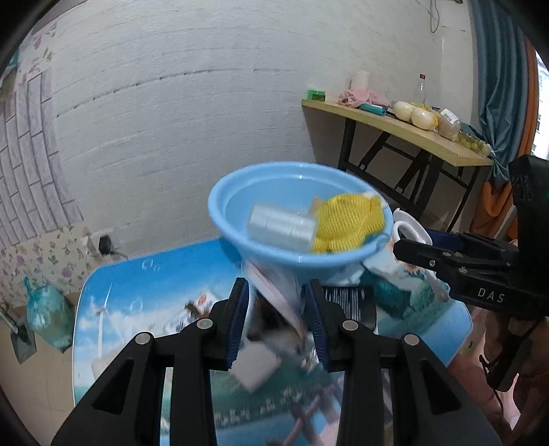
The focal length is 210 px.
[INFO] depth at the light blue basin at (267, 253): 19.3 cm
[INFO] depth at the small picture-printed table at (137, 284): 25.9 cm
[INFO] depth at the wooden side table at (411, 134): 36.3 cm
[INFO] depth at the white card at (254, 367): 16.7 cm
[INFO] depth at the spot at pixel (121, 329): 19.8 cm
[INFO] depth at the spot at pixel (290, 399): 15.9 cm
